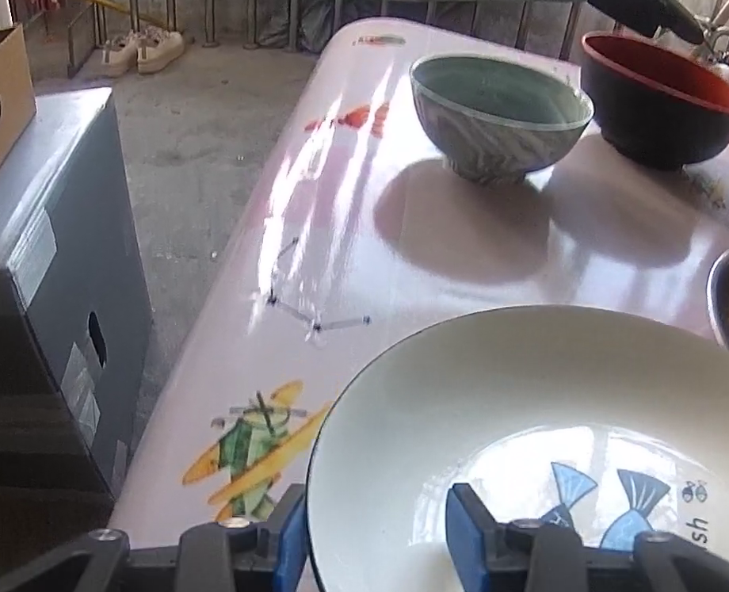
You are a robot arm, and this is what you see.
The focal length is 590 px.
- What distance is the spot at (489,260) from the camera at? Round it.
- I'd say 0.33 meters.
- What distance separates the pink table at (344,231) from the camera? Round it.
- About 0.34 meters.
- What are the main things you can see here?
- Bowls, a plate, a table, boxes, shoes and gripper fingers
- Taking depth into account, what's the distance between the white plate at (574,389) and the spot at (177,458)? Round it.
- Best guess: 0.16 meters.
- Which one's further back, the spot at (178,36) or the white plate at (574,389)?
- The spot at (178,36) is the more distant one.
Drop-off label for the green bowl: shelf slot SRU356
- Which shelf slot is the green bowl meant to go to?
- Shelf slot SRU356
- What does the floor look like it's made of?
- The floor looks like bare grey concrete.
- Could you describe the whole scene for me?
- A shiny, pale pink table with colourful drawings on it holds a large white plate decorated with blue fish, along with some bowls. Gripper fingers reach in at the bottom edge. To the left stands a dark grey box, and a pair of light shoes sits on the concrete floor in the background.
